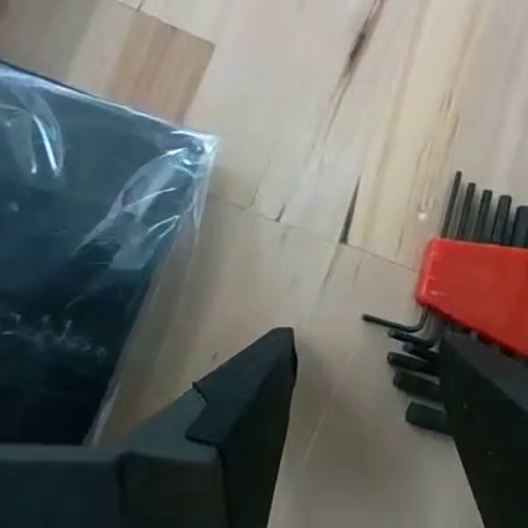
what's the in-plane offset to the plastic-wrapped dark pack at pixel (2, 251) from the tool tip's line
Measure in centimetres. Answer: 6.8 left, 3.0 up
